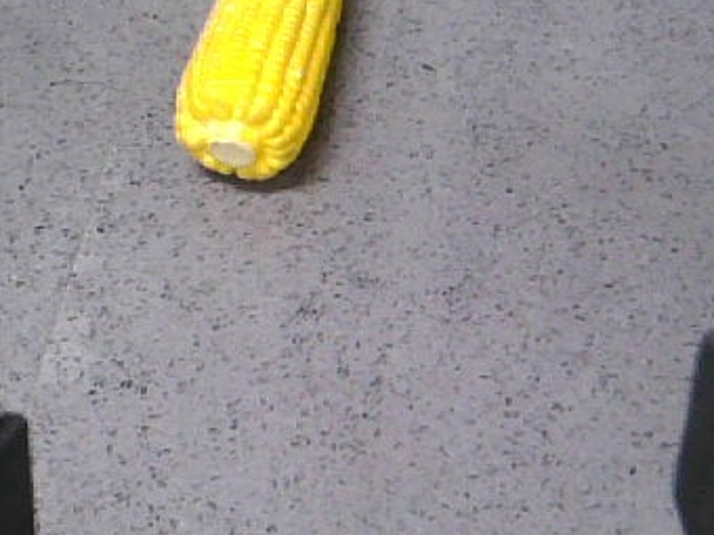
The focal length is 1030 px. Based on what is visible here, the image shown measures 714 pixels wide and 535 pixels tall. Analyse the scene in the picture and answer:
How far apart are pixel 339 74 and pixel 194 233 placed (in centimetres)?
10.2

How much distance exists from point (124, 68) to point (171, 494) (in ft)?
0.633

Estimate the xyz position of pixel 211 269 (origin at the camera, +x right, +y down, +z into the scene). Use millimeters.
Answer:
(-51, 1, 362)

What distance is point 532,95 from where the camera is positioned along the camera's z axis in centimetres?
42.2

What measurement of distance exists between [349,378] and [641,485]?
93 millimetres

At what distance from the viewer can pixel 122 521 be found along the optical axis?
1.004ft

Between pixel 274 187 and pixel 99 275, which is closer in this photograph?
pixel 99 275

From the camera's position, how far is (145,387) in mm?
333

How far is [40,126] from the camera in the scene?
0.403 m

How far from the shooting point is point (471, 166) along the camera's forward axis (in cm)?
39.6

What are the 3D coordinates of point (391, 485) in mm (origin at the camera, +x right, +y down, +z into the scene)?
(10, 64, 315)

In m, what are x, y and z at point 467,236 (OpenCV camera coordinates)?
(0.040, -0.011, 0.375)

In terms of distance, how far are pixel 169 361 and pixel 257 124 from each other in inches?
3.42

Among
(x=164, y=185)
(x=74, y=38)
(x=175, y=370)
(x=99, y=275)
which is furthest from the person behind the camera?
(x=74, y=38)

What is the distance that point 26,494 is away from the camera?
11.6cm

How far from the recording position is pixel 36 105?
1.347 feet

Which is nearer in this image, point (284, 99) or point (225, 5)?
point (284, 99)

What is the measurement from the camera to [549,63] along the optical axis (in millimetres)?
434

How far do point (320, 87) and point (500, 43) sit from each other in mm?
97

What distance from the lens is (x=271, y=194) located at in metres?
0.385

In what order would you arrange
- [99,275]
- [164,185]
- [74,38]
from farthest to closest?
[74,38] → [164,185] → [99,275]

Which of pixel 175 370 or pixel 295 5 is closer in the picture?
pixel 175 370

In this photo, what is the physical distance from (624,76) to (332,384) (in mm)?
193
